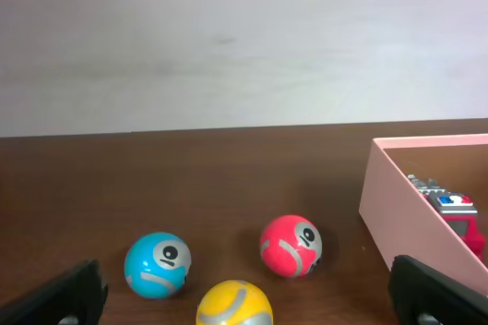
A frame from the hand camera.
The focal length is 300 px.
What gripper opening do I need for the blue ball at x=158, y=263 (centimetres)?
Looks like 5.5 cm.
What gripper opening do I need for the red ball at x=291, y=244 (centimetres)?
Looks like 5.6 cm.
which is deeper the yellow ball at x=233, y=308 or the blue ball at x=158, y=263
The farther one is the blue ball.
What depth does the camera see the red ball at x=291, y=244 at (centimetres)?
Estimated at 26.8 cm.
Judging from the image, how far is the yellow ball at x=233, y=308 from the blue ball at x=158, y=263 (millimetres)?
roughly 80 mm
